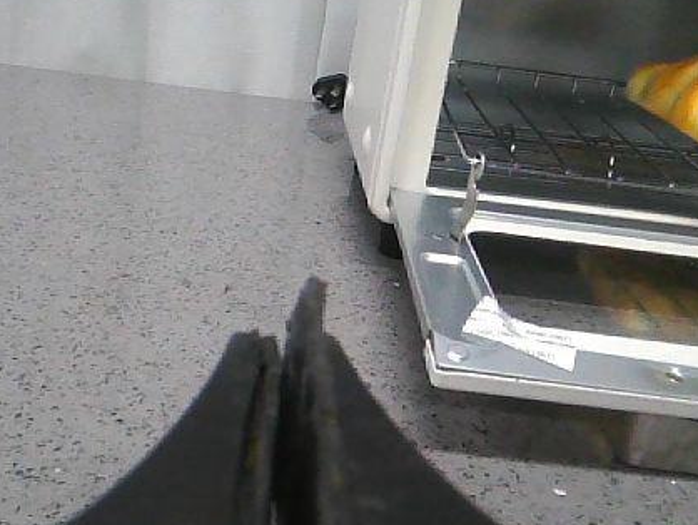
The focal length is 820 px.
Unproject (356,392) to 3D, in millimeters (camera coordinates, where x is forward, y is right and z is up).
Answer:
(103, 1, -16)

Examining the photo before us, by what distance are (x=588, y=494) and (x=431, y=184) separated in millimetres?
187

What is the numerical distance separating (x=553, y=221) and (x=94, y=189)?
259mm

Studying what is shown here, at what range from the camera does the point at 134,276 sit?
1.227ft

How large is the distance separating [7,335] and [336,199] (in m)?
0.251

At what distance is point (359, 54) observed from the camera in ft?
1.790

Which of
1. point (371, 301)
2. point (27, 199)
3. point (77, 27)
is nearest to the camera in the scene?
point (371, 301)

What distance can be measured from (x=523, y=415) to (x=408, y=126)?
0.494 feet

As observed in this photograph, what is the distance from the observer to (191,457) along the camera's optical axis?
84 mm

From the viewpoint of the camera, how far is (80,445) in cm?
25.8

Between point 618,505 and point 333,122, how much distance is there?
1.604 ft

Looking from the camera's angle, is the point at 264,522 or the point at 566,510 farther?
the point at 566,510

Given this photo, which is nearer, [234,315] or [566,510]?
[566,510]

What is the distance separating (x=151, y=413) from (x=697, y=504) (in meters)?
0.182

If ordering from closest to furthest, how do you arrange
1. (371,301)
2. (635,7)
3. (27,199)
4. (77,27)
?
(371,301), (27,199), (635,7), (77,27)

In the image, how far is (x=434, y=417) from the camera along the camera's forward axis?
0.305 metres

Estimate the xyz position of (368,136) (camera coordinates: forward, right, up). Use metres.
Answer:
(0.438, 0.010, 0.068)

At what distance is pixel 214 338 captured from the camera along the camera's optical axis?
333 mm

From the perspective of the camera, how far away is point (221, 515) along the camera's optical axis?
71 millimetres

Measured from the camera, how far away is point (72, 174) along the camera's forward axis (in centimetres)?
48.9

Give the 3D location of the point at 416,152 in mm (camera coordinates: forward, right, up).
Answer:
(405, 33, 54)

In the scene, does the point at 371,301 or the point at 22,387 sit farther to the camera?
the point at 371,301

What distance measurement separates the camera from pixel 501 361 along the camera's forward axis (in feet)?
0.914
